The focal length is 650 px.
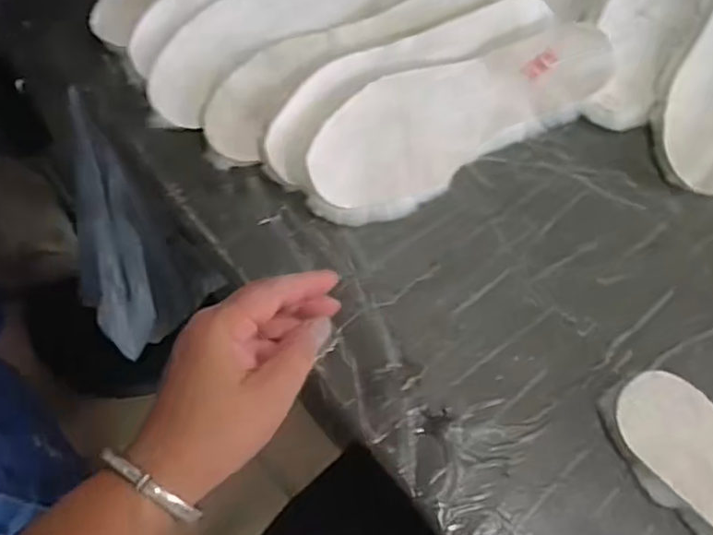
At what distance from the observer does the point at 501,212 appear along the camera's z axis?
0.53m

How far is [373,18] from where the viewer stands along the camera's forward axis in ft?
1.89

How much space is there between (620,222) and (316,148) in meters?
0.26

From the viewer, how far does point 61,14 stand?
565 millimetres

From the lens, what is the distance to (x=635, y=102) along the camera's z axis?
0.56 metres

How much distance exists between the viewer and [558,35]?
1.827ft

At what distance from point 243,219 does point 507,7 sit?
0.976ft

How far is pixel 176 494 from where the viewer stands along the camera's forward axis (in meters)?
0.31

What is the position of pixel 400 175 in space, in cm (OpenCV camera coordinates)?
(3.5, -7.3, 51.7)

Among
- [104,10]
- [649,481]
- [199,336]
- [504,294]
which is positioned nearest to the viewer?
[199,336]

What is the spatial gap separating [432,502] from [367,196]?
226 mm

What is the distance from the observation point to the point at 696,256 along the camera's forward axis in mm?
521

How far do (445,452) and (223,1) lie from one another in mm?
414

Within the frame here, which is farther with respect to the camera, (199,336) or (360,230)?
(360,230)

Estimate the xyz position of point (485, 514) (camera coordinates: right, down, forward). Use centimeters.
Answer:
(8.3, 15.9, 42.3)

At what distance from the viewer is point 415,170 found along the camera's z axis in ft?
1.71

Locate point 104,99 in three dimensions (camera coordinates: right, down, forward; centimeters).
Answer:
(-20.3, -13.6, 52.6)

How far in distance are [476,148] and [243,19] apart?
23.0cm

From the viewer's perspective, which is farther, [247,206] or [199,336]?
[247,206]

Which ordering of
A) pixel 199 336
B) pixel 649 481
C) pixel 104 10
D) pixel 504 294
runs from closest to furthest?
1. pixel 199 336
2. pixel 649 481
3. pixel 504 294
4. pixel 104 10

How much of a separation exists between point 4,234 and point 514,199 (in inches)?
31.17

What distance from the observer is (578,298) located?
1.626 ft

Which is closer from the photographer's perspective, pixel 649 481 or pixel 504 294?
pixel 649 481
